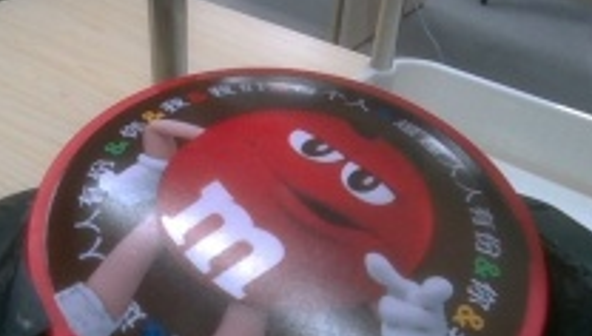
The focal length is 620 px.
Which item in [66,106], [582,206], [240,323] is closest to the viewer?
[240,323]

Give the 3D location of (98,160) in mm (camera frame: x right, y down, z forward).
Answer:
(-28, -1, 85)

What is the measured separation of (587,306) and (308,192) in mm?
36

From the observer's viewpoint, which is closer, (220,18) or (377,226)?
(377,226)

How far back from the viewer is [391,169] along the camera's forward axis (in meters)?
0.092

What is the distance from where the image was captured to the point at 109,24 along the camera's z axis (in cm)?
54.5

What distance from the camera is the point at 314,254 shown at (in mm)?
79

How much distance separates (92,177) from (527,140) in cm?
32.4

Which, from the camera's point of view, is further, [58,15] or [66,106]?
[58,15]

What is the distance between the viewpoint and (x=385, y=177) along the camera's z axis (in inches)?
3.56

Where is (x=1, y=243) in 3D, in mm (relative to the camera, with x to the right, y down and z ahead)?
(-38, 10, 74)

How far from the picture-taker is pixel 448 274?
0.265ft

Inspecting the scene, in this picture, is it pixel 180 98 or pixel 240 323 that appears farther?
pixel 180 98

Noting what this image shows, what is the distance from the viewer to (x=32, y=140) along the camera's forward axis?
39.4 centimetres

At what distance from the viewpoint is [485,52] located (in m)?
2.178

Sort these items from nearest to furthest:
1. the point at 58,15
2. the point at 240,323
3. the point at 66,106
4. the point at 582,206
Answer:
the point at 240,323, the point at 582,206, the point at 66,106, the point at 58,15

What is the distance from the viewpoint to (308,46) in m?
0.541

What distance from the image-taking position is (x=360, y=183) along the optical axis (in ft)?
0.291

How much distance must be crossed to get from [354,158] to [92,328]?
0.044m

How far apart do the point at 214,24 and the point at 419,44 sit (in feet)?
5.651

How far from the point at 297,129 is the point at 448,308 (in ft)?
0.111

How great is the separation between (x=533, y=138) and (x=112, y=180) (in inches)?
12.64

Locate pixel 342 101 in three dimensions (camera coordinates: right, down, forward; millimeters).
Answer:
(7, -11, 103)
